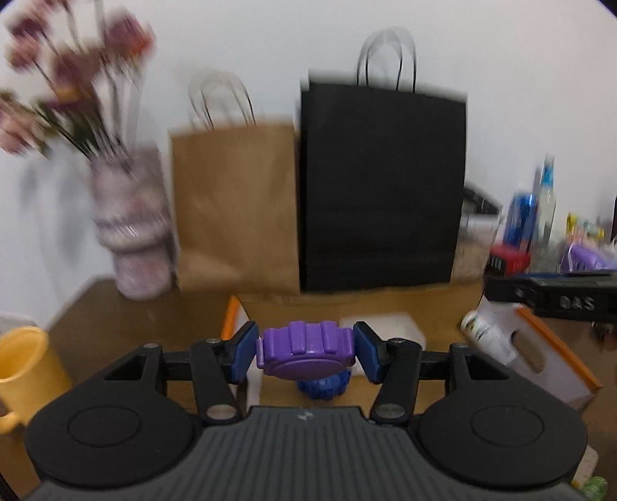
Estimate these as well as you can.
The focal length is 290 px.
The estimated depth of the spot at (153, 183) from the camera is 383 millimeters.
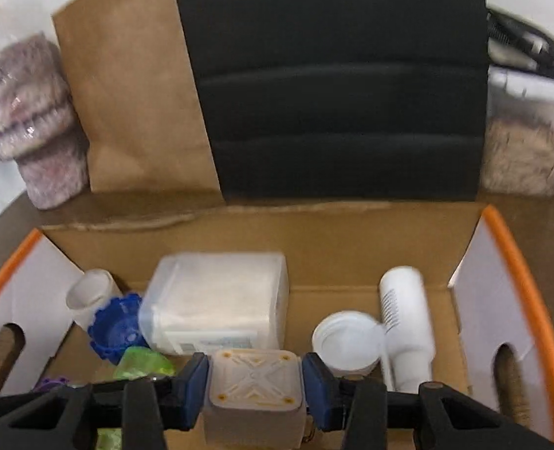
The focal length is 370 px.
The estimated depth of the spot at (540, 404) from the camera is 107 millimeters.
